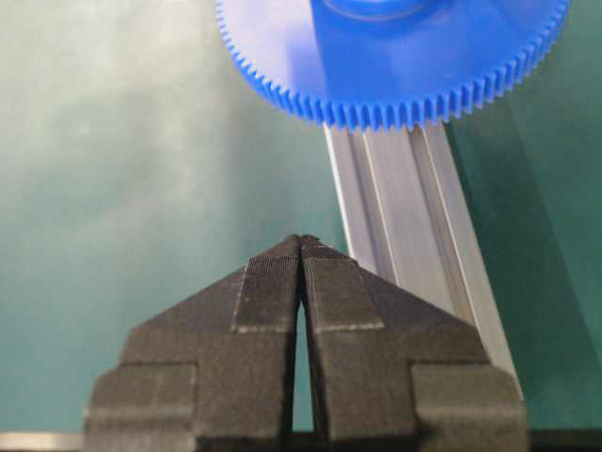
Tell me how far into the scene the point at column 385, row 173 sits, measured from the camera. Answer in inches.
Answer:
12.3
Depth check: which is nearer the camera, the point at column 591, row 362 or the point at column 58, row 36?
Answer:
point at column 591, row 362
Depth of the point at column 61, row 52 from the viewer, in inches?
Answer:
16.2
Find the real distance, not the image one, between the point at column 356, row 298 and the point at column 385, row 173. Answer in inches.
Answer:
8.3
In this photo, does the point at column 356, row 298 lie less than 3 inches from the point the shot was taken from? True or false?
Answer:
false
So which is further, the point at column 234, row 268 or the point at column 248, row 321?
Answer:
point at column 234, row 268
